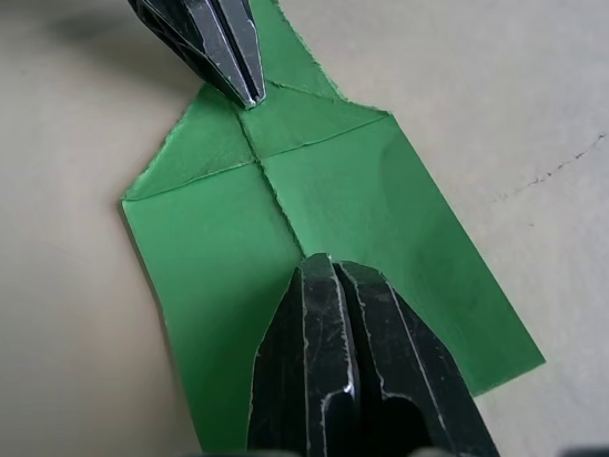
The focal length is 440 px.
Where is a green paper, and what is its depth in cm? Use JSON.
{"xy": [308, 172], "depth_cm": 11.9}
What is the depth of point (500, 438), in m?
0.089
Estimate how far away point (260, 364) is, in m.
0.066
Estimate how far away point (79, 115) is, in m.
0.137
